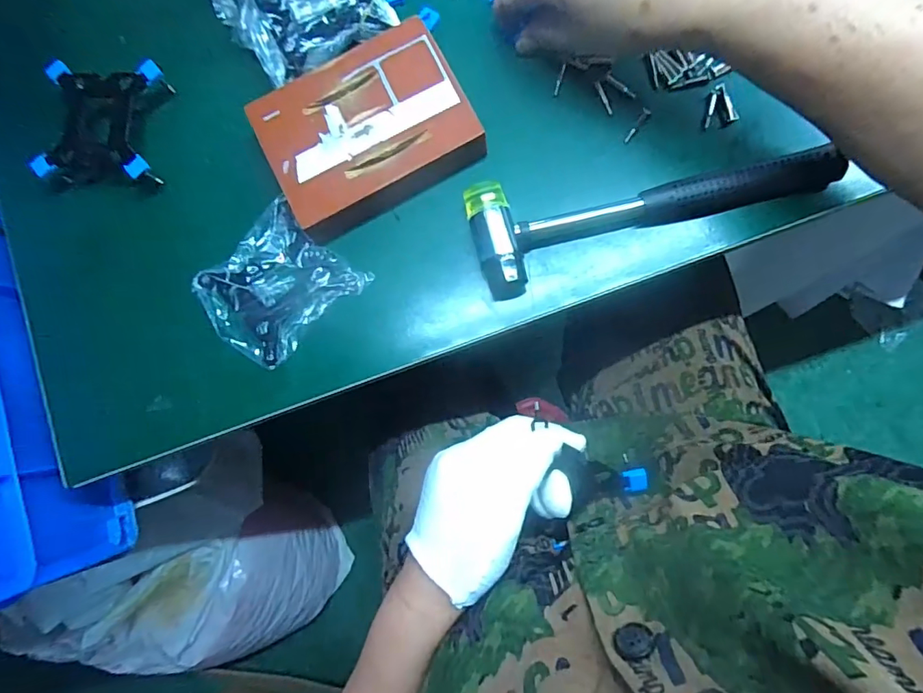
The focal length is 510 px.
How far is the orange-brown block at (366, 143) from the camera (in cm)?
36.0
